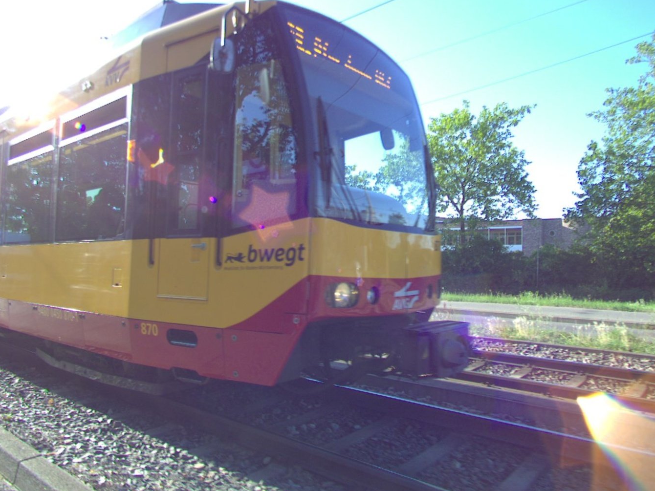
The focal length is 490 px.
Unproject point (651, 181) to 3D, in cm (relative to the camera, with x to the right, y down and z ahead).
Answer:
(1630, -312, 2521)

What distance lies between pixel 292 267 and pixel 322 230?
1.04 ft

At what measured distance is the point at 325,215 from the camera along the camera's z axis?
10.7 feet

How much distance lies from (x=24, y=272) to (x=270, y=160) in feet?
12.8

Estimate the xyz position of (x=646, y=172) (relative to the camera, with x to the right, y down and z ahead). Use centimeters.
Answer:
(1614, -358, 2533)

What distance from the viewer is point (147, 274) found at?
12.9 feet

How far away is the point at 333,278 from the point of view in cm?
326

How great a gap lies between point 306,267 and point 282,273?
0.18 metres

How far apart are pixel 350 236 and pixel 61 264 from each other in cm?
326

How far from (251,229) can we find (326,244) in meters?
0.57

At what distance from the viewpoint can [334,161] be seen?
3.42 m

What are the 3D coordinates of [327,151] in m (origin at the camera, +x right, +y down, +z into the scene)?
(0.00, -0.63, 3.38)

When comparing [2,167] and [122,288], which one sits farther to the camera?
[2,167]

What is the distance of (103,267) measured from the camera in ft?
14.1

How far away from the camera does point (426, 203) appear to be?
4647mm

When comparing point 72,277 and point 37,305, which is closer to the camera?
point 72,277

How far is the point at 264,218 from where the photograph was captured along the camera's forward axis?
343cm

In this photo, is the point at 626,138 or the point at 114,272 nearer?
the point at 114,272

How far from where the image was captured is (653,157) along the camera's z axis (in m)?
23.7

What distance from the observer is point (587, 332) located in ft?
28.0

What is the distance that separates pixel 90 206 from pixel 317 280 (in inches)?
122

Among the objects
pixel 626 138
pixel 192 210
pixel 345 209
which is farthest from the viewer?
pixel 626 138

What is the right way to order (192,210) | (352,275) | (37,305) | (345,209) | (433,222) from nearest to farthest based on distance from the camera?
(352,275), (345,209), (192,210), (433,222), (37,305)
